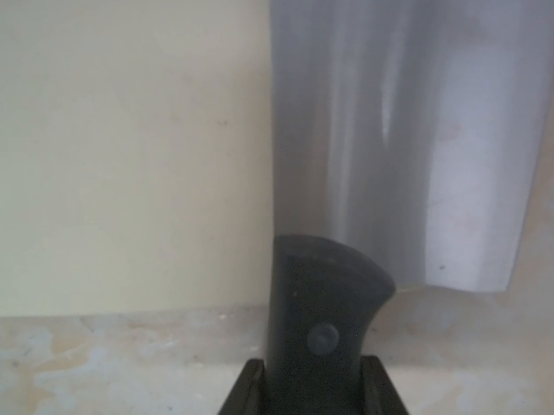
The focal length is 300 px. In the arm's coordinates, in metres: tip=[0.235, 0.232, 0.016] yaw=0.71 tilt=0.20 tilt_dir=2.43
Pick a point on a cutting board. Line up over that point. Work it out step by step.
Cutting board: at (70, 118)
Where the gripper would land: (309, 354)
Error right in the picture ~ -0.061 m
Error up in the picture ~ 0.068 m
Picture right, in the arm's axes = (cos(yaw), sin(yaw)) = (cos(0.71), sin(0.71)) = (0.758, 0.652)
Picture up, in the arm's axes = (-sin(yaw), cos(yaw)) = (-0.652, 0.758)
Move = error right * picture right + error up * picture up = -0.061 * (0.758, 0.652) + 0.068 * (-0.652, 0.758) = (-0.091, 0.012) m
New position = tip + move = (0.235, 0.232) + (-0.091, 0.012) = (0.144, 0.244) m
Length of the move = sqrt((-0.091)**2 + 0.012**2) = 0.092 m
Lined up before moving (within 0.02 m)? 0.092 >= 0.02, so no
